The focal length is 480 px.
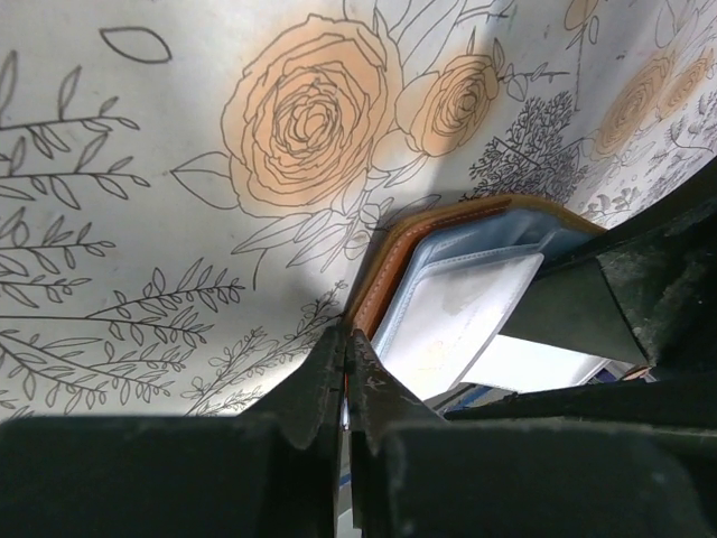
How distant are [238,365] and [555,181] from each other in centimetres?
13.3

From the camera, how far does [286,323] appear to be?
131mm

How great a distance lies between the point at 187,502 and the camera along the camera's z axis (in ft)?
0.097

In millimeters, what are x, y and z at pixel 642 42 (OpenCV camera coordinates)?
(90, -72, 154)

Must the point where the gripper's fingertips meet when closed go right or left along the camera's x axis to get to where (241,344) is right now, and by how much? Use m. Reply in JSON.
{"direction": "left", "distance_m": 0.026}

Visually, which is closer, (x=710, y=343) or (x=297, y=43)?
(x=297, y=43)

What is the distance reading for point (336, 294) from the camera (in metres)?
0.137

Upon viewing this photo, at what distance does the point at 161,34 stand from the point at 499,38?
7.7 cm

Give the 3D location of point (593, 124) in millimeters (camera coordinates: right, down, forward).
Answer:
(83, -51, 170)

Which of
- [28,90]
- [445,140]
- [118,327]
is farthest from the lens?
[445,140]

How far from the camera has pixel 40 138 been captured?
0.210 ft

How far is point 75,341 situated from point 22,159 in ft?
0.128

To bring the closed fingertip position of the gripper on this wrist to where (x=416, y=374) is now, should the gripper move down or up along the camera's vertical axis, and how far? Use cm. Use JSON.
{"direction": "down", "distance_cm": 2.0}

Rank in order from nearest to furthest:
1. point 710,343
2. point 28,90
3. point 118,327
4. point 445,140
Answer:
point 28,90 < point 118,327 < point 445,140 < point 710,343

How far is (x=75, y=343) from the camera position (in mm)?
90

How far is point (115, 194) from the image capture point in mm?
76

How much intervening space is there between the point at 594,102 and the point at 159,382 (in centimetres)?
15.7

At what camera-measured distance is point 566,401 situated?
129 millimetres

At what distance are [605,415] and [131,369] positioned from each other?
4.44 inches

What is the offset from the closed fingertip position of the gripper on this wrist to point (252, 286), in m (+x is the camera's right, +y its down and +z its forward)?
(-0.020, -0.016, -0.037)

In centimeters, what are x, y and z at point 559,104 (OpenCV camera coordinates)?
(6.1, -5.0, 14.7)

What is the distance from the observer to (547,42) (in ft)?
0.402

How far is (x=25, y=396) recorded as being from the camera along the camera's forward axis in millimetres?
90

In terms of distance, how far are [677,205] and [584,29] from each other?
6.4 cm

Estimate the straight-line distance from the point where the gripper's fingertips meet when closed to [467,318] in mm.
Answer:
50

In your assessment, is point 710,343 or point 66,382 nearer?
point 66,382
